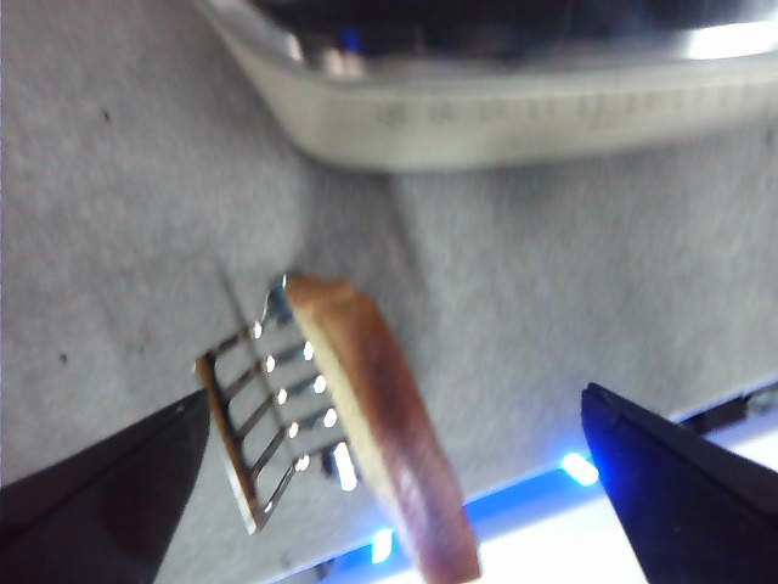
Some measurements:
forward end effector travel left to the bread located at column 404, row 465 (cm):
1.3
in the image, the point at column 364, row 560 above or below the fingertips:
below
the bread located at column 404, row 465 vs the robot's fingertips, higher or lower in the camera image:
lower
